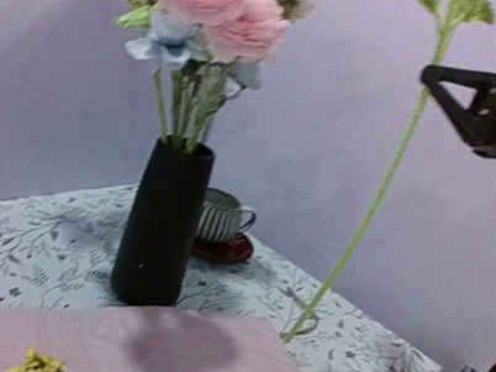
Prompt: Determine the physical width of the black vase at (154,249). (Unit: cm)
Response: Roughly 8.2 cm.

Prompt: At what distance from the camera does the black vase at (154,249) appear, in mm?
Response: Roughly 501 mm.

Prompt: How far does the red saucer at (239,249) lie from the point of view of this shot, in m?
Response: Roughly 0.734 m.

